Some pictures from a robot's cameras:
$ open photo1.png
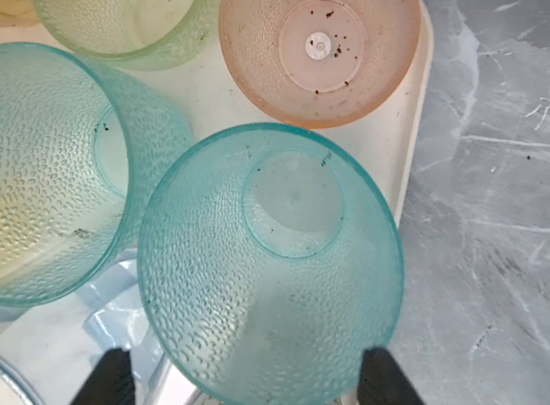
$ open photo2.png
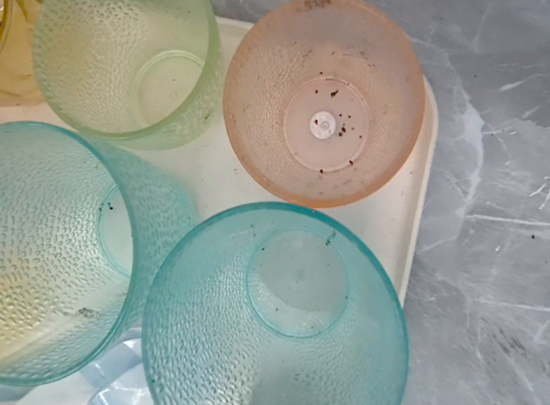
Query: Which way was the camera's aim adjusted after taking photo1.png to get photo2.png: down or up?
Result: up
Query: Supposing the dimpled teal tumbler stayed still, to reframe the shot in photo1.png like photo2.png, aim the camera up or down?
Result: up
